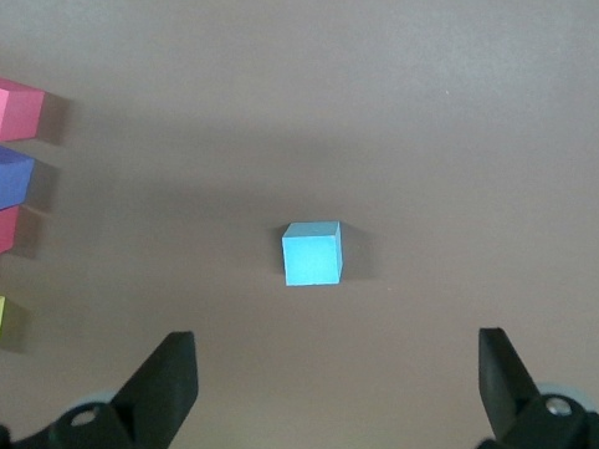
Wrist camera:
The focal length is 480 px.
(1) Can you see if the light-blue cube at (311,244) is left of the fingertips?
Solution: yes
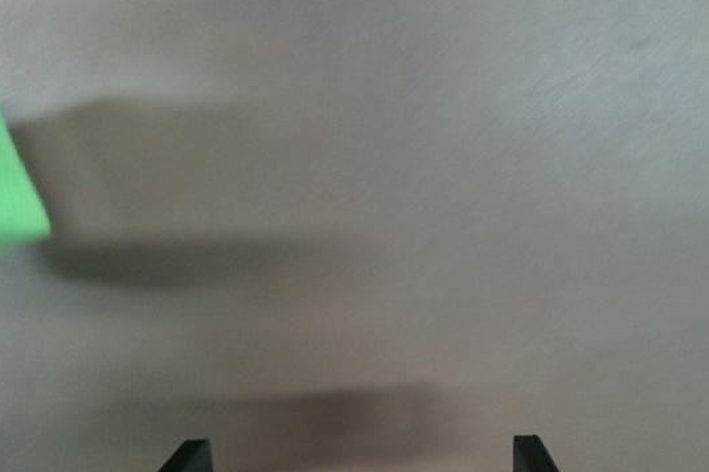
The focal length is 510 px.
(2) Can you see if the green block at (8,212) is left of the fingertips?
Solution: yes
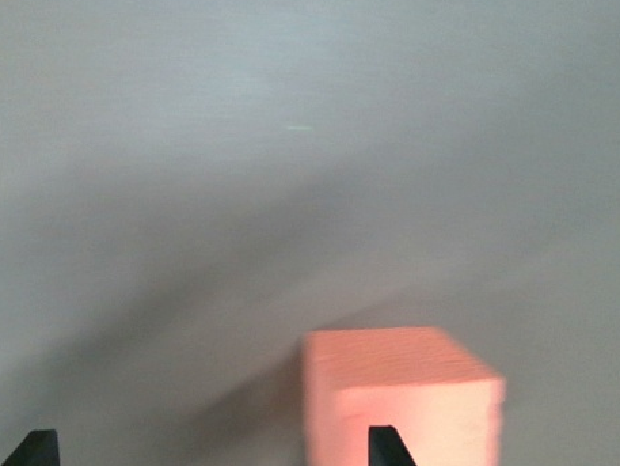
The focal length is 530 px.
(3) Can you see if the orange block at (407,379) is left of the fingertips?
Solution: no
